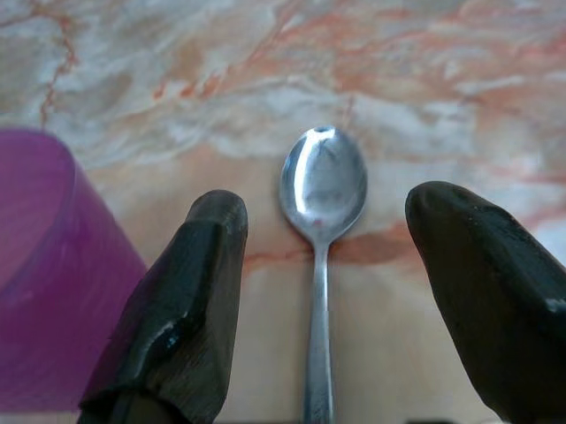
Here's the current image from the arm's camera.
> how far is pixel (302, 336) from pixel (524, 112) in real life
16.4 cm
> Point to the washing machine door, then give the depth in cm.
I can't see the washing machine door here.
> What depth would a depth sensor at the camera report for pixel (16, 322)?
7.3 cm
> How far back from the lens is the spoon?
16.6 cm
> Can you tell how far the cup is from the camera?
7.7 cm
